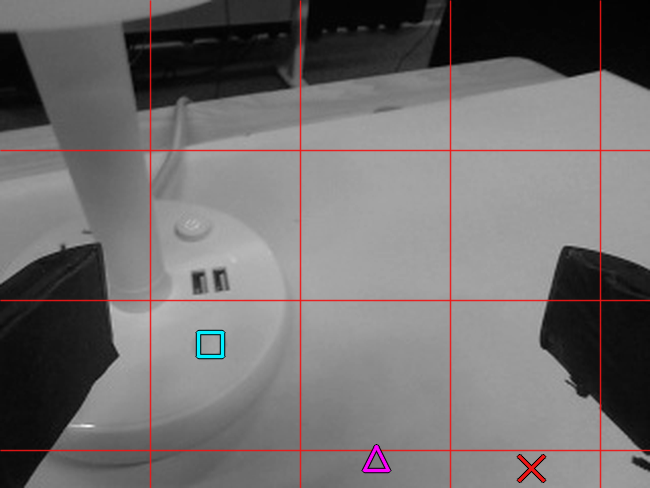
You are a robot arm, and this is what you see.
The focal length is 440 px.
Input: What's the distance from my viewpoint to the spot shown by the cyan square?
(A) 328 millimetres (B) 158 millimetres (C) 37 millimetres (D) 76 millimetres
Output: (B)
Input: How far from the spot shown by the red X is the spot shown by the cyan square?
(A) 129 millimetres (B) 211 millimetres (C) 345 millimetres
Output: (A)
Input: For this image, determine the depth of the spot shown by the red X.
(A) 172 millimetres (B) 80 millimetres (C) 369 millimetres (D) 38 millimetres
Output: (A)
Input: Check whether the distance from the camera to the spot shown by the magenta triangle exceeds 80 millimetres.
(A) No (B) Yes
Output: (B)
